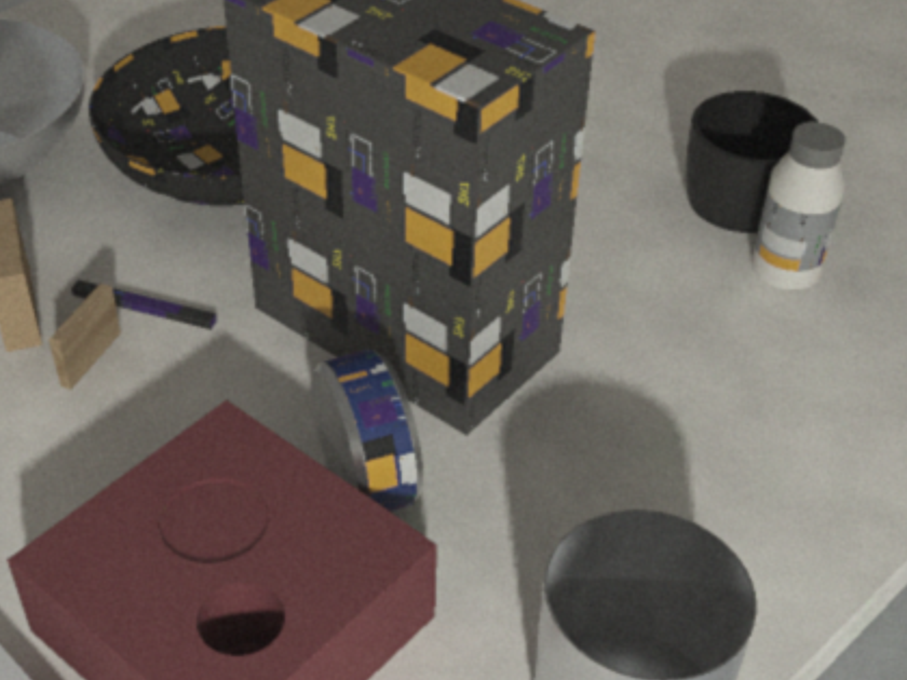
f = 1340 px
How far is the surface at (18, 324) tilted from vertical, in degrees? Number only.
0

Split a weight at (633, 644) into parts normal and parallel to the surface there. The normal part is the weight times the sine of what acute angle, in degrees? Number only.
89

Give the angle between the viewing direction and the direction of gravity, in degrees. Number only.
47

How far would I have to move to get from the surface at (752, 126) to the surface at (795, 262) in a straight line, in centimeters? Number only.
13.0

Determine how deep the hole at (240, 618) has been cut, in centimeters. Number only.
4.8

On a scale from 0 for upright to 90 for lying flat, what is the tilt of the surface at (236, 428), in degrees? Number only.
90

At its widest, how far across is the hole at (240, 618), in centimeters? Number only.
4.0

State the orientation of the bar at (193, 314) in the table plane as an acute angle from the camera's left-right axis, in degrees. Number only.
18

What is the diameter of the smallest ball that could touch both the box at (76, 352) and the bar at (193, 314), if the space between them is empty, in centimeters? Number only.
2.1

